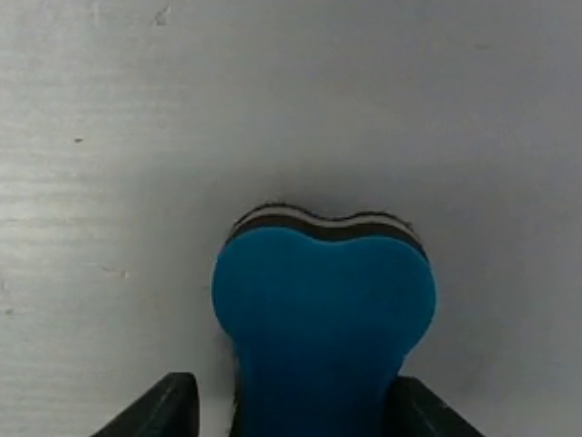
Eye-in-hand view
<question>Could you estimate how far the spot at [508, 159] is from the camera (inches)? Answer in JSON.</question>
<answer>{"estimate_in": 6}</answer>
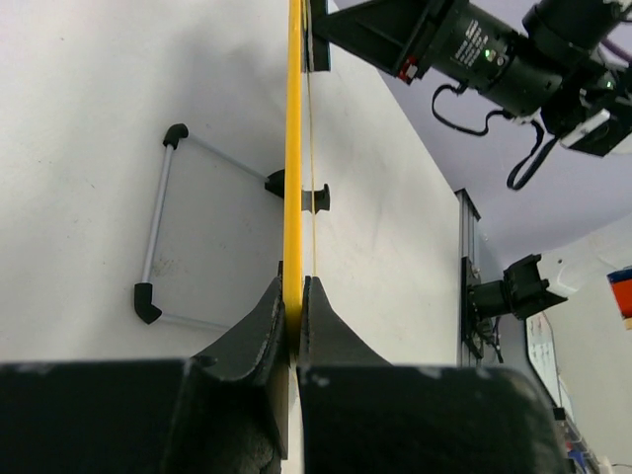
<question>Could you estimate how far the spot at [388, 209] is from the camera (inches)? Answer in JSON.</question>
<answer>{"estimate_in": 22}</answer>
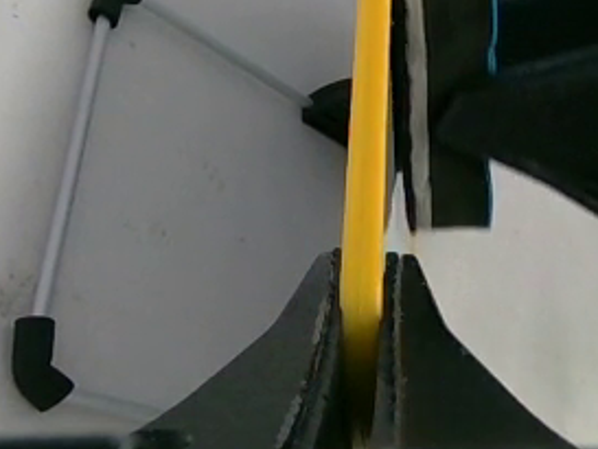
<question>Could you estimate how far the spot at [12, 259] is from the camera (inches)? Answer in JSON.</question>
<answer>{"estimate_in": 10}</answer>
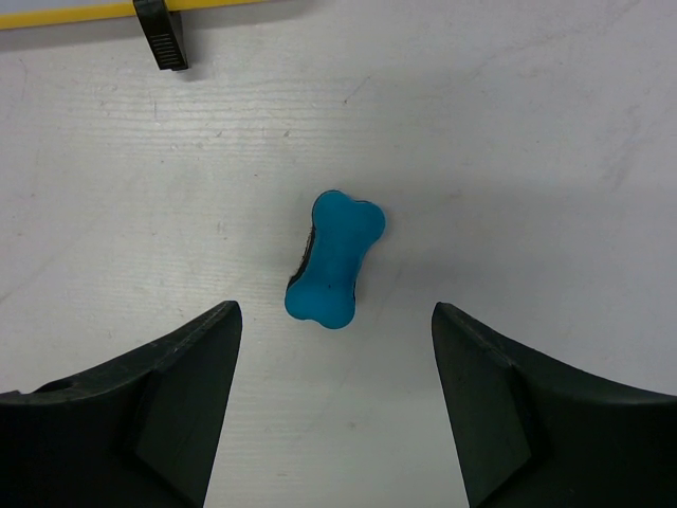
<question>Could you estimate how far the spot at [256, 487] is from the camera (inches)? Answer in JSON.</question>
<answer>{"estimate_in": 11}</answer>
